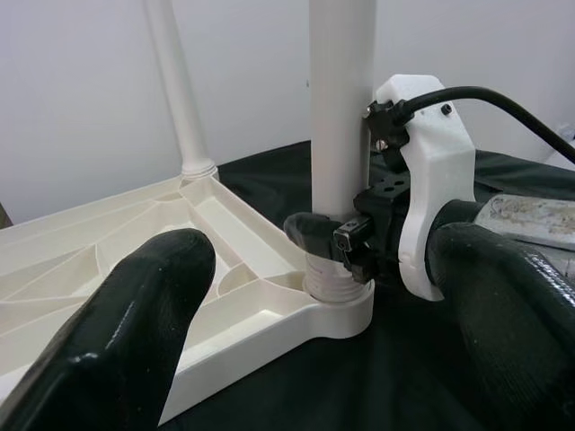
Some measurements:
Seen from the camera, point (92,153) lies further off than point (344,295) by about 9.3 in.
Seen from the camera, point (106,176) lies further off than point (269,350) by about 9.8 in.
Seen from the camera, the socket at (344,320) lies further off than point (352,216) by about 1.8 in.
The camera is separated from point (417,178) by 7.0 in.
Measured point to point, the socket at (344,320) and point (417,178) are 5.3 in apart.
